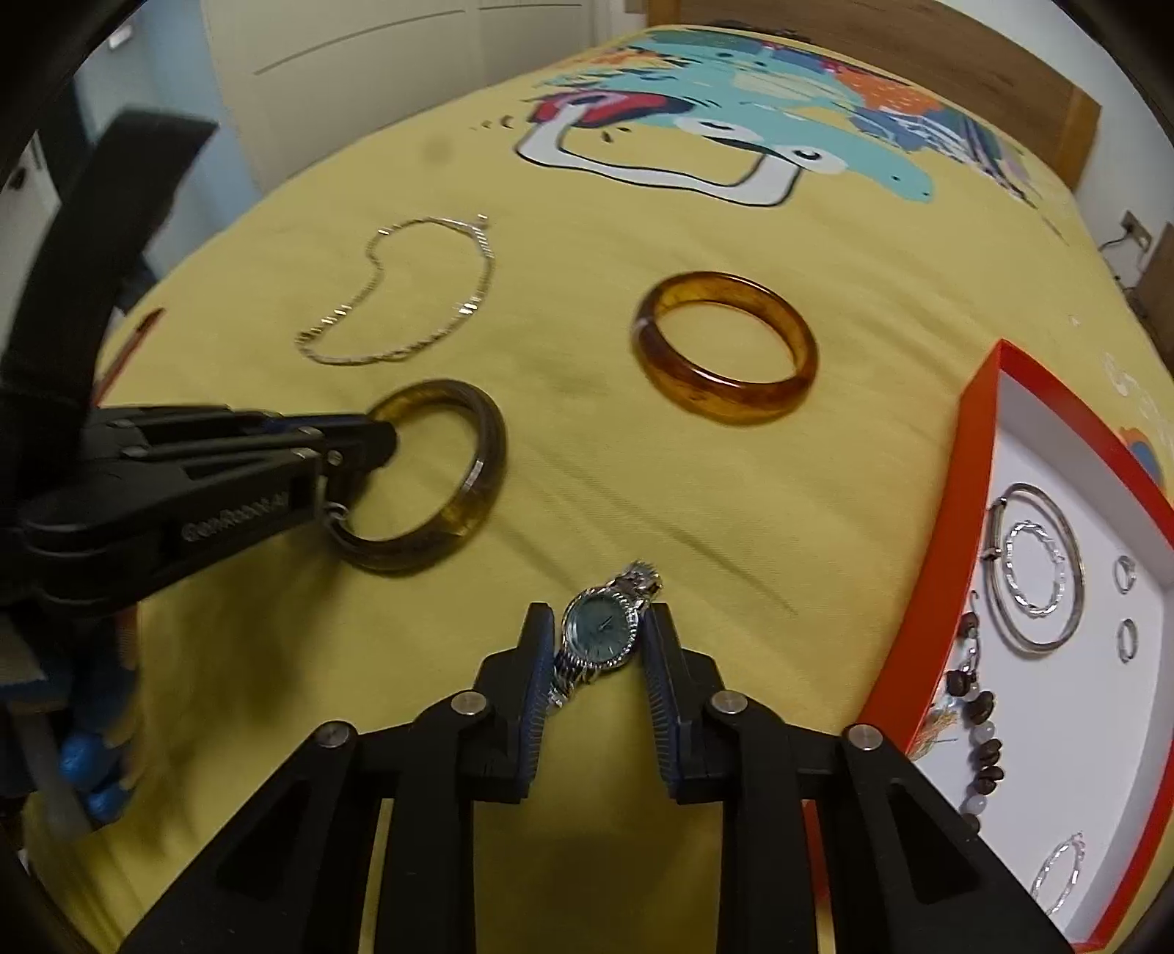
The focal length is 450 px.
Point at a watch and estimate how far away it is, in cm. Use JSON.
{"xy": [601, 621], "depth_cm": 12.1}
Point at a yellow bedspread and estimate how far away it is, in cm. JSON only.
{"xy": [776, 164], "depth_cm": 25.6}
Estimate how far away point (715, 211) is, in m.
0.218
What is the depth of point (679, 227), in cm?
21.0
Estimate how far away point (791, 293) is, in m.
0.181
